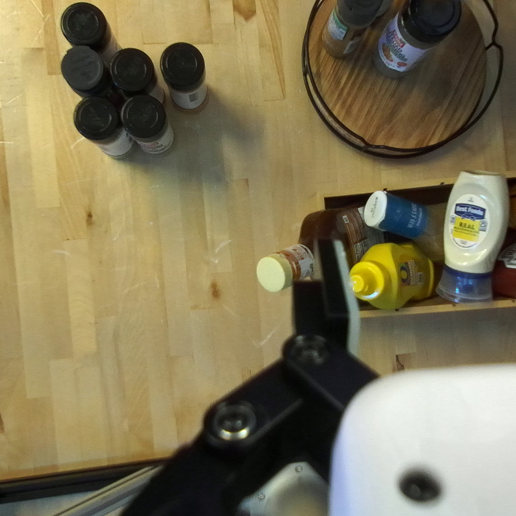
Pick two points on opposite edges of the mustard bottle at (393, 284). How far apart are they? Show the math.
Real size: about 7.2 cm
Edges: (383, 243), (400, 307)
Apparent size = sqrt((400 - 383)^2 + (307 - 243)^2) = 66 px
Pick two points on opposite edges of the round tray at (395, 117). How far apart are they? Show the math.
Real size: about 25.2 cm
Edges: (304, 78), (500, 78)
Apparent size = 500 - 304 = 196 px
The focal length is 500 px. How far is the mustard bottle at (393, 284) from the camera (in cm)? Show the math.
Distance = focal length * real size / apparent size = 500 * 7.2 / 66 = 54.5 cm
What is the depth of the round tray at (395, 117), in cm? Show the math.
Distance = focal length * real size / apparent size = 500 * 25.2 / 196 = 64.3 cm
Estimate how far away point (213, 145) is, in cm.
61.8
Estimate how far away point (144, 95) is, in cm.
51.5
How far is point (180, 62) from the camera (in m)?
0.51
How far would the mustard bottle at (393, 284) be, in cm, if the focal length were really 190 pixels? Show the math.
Distance = focal length * real size / apparent size = 190 * 7.2 / 66 = 20.7 cm
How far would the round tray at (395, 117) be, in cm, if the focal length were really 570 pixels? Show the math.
Distance = focal length * real size / apparent size = 570 * 25.2 / 196 = 73.3 cm
